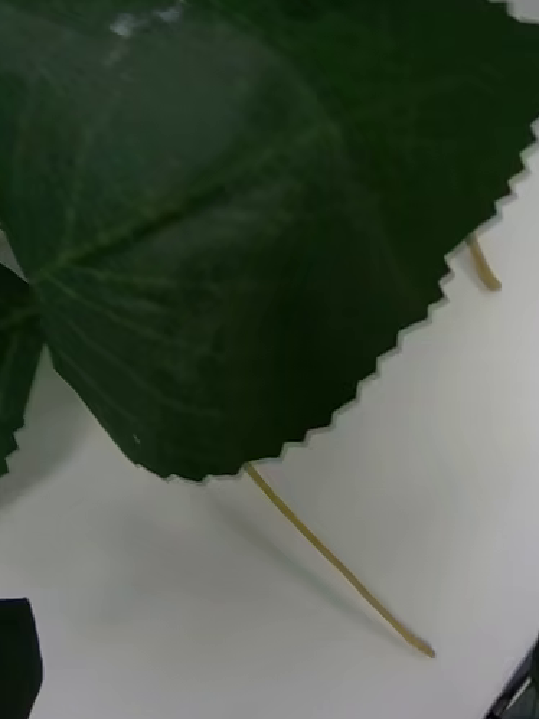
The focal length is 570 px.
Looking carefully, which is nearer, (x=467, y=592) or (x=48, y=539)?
(x=48, y=539)

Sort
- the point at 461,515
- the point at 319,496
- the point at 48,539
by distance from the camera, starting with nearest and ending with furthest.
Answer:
the point at 48,539 → the point at 319,496 → the point at 461,515

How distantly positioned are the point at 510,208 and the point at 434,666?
199mm

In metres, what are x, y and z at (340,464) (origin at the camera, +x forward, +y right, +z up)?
(0.212, 0.027, -0.039)

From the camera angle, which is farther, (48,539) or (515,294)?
(515,294)

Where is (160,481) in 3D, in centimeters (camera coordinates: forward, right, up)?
(18.6, -3.5, -3.9)

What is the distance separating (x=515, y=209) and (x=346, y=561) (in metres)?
0.157

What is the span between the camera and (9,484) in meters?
0.169

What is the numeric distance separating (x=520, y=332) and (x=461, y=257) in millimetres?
46

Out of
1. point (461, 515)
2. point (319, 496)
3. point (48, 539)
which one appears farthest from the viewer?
point (461, 515)

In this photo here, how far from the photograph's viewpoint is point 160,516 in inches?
7.41

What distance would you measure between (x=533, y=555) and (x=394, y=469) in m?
0.098

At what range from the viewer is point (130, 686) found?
19.4cm

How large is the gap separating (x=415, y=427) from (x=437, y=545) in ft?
0.180

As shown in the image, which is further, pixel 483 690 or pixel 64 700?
pixel 483 690

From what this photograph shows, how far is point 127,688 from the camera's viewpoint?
194 mm

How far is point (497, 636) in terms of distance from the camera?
262 mm

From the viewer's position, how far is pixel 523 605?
0.265 meters

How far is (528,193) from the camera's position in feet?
0.742

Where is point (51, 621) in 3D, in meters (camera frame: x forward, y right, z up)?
(0.180, -0.067, -0.081)

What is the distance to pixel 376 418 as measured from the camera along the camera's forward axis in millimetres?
215

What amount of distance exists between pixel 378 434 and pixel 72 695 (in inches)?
5.30

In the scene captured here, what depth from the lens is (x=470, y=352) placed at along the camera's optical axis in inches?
8.96
